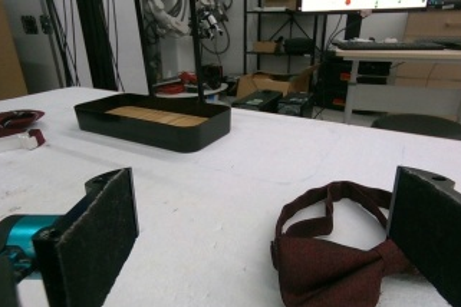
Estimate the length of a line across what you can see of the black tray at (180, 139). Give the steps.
Real size: about 19.8 cm
Opposite edges: (78, 117), (229, 128)
Size in pixels = sqrt((229 - 78)^2 + (128 - 117)^2) = 151 px
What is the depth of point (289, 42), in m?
2.858
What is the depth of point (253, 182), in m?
0.280
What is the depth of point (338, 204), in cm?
24.7
